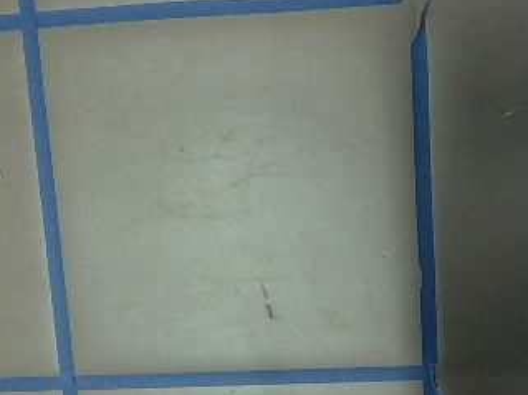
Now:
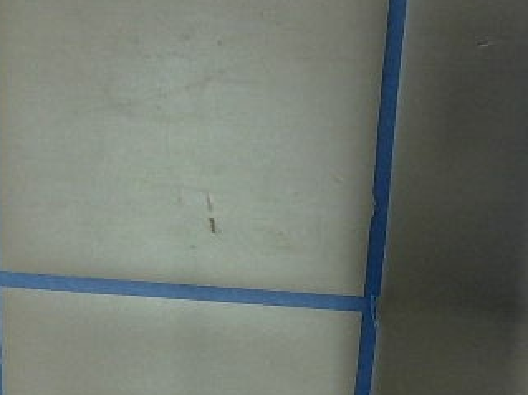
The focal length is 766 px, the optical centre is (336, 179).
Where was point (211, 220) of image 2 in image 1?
[267, 307]
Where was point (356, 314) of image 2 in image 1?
[417, 383]
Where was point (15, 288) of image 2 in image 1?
[92, 390]
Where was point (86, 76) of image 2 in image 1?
[139, 186]
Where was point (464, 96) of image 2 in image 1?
[495, 163]
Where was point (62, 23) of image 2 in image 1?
[112, 140]
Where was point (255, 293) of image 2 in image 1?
[317, 372]
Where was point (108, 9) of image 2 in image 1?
[153, 122]
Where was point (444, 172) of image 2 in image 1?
[485, 237]
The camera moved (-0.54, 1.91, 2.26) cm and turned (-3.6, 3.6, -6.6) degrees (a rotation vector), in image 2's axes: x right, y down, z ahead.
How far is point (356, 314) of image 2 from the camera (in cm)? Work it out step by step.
In image 1: (417, 383)
Lens distortion: small
Without the rotation = (417, 383) rotated by (3.6, -3.6, 6.6) degrees = (347, 337)
Shift in y = 337 - 314 = 23 px
Pixels from centre = 337 - 179 = 158 px
Depth = (focal length × move down - pixels from centre × move ahead) / shift = (766 × 1.91 - 158 × 2.26) / 23 = (1463.06 - 357.08) / 23 = 1105.98 / 23 = 48.1 cm
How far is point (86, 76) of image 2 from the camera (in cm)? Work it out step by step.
In image 1: (139, 186)
Lens distortion: small
Without the rotation = (139, 186) rotated by (3.6, -3.6, 6.6) degrees = (90, 112)
Shift in y = 112 - 76 = 36 px
Pixels from centre = 112 - 179 = -67 px
Depth = (focal length × move down - pixels from centre × move ahead) / shift = (766 × 1.91 - (-67) × 2.26) / 36 = (1463.06 - (-151.42)) / 36 = 1614.48 / 36 = 44.8 cm
